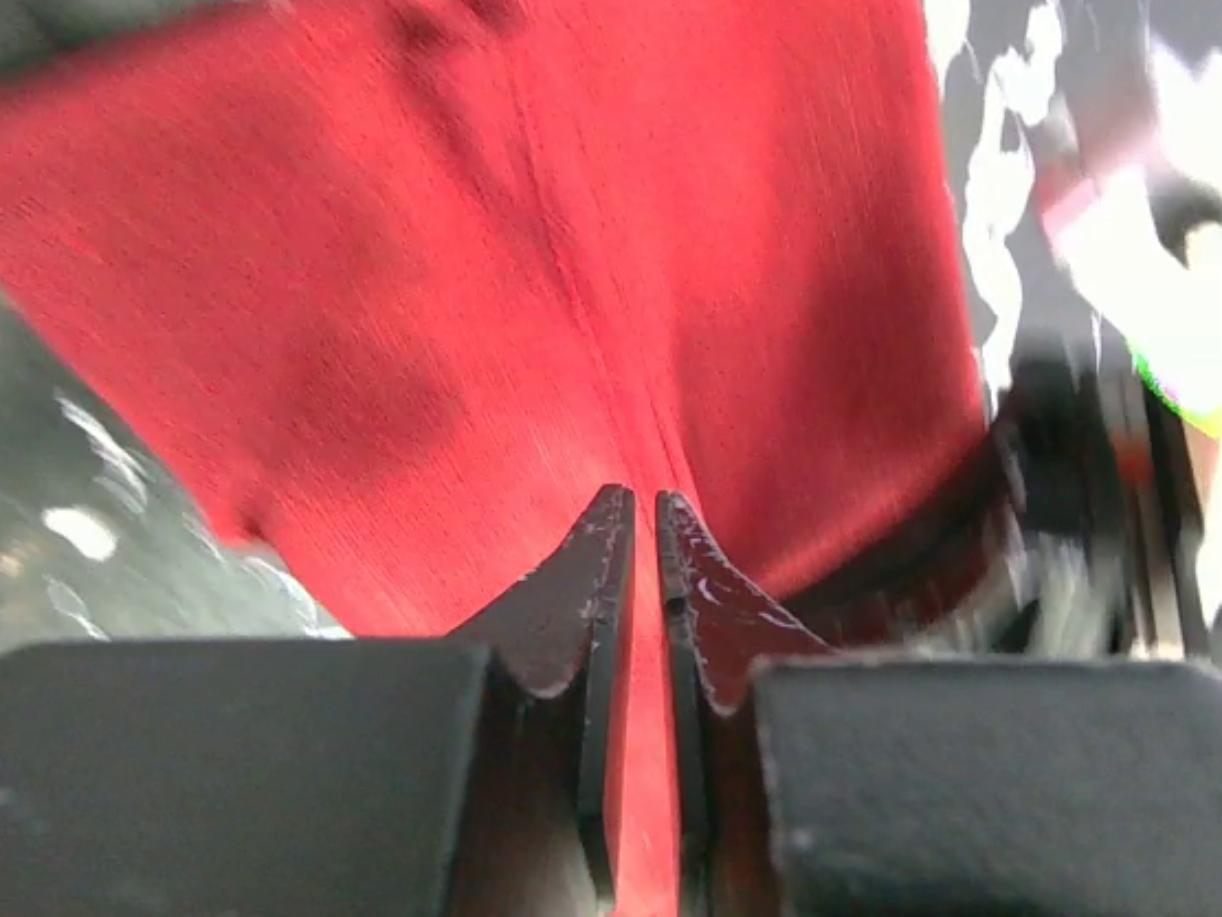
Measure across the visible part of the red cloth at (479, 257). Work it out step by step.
True size ≈ 19.7 cm
Edges: (31, 320), (946, 193)
Size in the image = √((946 − 31)² + (320 − 193)²) = 924 px
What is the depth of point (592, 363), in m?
0.187
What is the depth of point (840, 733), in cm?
3.9
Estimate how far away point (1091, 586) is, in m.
0.147
